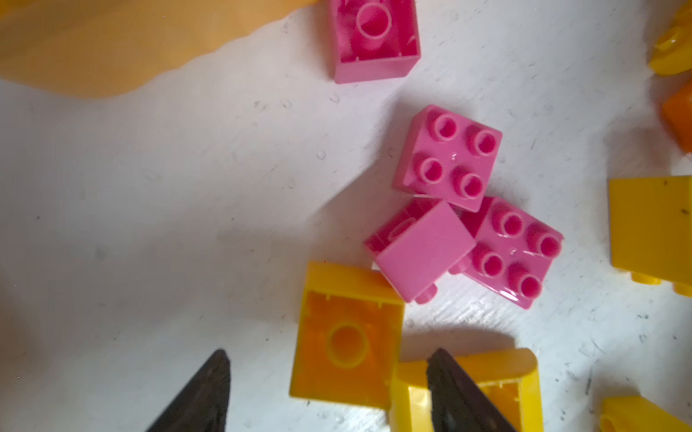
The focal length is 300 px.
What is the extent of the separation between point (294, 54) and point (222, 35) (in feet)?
0.10

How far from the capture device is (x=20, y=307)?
125mm

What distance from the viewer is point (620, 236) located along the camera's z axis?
0.14 m

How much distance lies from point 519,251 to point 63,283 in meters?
0.19

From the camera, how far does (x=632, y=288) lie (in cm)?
15.2

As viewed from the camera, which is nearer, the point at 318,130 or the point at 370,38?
the point at 370,38

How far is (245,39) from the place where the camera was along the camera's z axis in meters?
0.13

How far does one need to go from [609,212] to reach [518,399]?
3.54 inches

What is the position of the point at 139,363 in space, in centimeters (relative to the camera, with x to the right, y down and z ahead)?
(-8.9, 5.9, 13.2)

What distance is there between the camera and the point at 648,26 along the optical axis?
5.67 inches

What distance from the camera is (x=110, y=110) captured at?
0.402 ft

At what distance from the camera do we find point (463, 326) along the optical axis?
0.477 ft

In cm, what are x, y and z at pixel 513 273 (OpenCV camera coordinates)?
(6.4, 2.0, 12.3)

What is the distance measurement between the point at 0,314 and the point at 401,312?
166mm

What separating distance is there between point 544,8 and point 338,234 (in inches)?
5.34

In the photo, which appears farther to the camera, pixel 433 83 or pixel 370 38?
pixel 433 83

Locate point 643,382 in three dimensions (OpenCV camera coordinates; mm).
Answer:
(137, 71, 156)

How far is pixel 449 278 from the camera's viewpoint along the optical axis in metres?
0.14

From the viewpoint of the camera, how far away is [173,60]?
110mm

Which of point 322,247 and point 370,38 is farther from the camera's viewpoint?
point 322,247

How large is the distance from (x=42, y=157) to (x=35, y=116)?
0.02 meters
